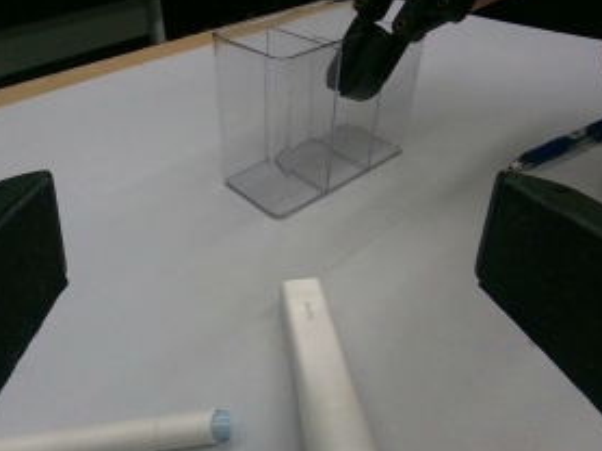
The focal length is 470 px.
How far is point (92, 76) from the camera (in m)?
0.517
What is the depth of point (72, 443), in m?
0.178
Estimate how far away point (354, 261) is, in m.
0.265
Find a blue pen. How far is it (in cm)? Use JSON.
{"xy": [574, 139], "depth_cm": 33.6}
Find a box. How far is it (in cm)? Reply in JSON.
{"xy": [289, 116], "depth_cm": 25.4}
